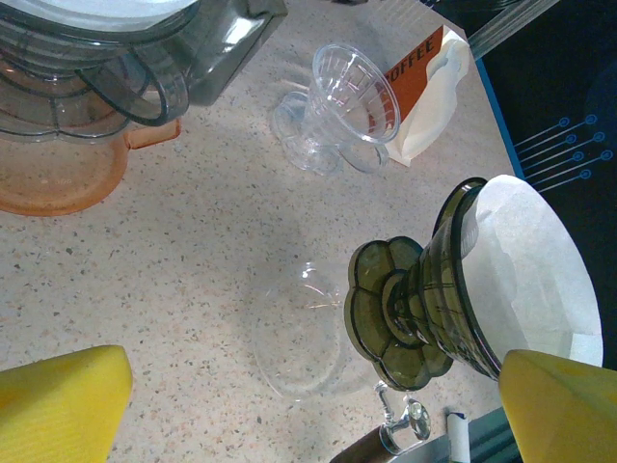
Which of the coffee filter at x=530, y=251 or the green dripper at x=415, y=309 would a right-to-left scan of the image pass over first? The coffee filter
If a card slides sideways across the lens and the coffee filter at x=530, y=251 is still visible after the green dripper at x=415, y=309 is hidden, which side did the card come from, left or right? Left
